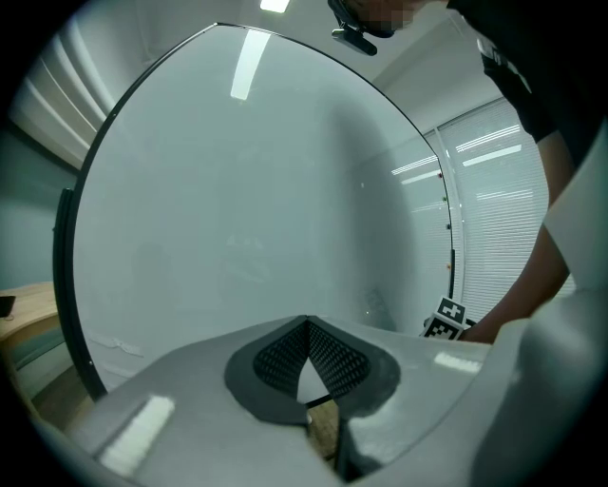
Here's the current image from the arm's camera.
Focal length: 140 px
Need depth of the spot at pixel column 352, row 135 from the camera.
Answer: Somewhere near 22.5 cm.
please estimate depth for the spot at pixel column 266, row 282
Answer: About 15.3 cm from the camera.
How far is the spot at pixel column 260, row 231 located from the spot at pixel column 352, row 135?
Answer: roughly 24.7 cm
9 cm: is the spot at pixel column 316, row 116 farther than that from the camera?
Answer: yep
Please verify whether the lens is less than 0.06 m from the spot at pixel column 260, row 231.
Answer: nope
